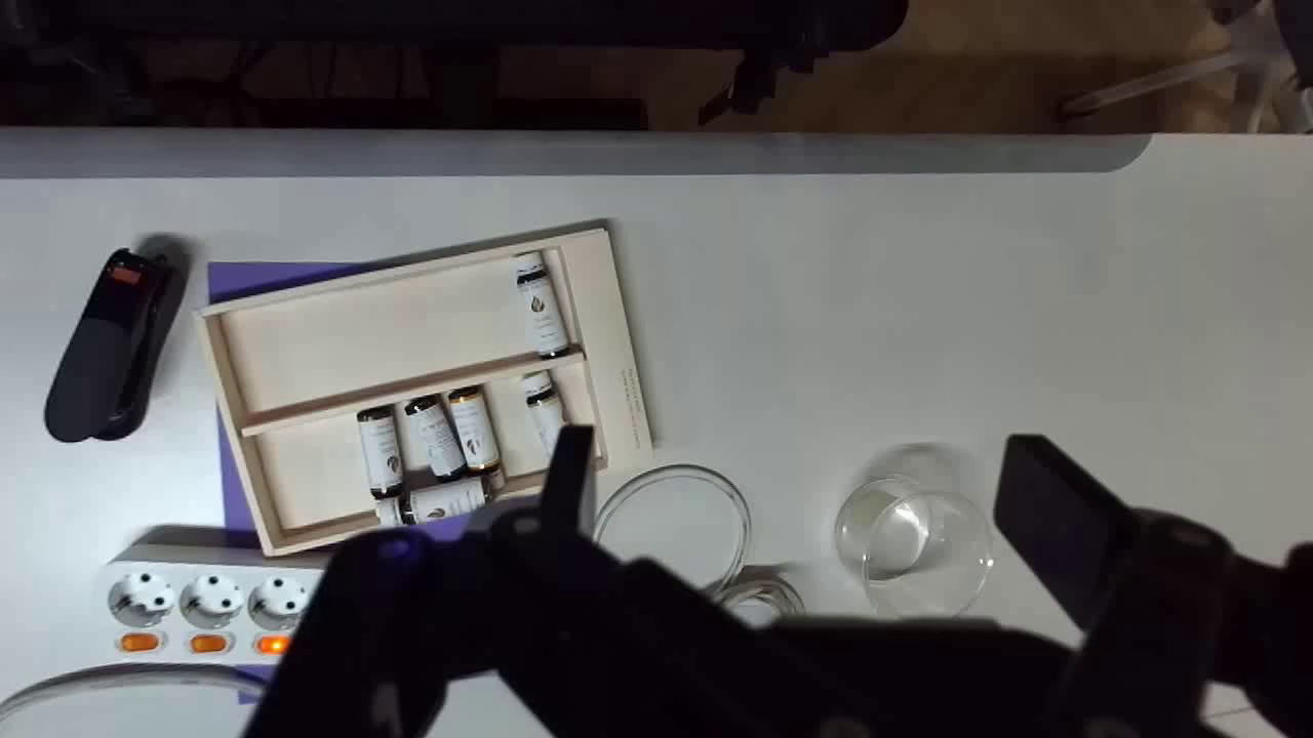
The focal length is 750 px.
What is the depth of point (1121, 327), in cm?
70.2
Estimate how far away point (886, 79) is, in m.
1.408
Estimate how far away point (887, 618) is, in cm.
66.6
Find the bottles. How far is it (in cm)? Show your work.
Position in the image: (542, 314)
Endpoints: (526, 254), (555, 356)
Size in the image = sqrt((555 - 526)^2 + (356 - 254)^2) = 106 px
Physical size ≈ 7.8 cm
Distance from the camera = focal length * physical size / size in the image = 750 * 7.8 / 106 = 55.2 cm
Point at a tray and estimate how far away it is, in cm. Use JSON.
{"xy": [613, 350], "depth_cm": 56.9}
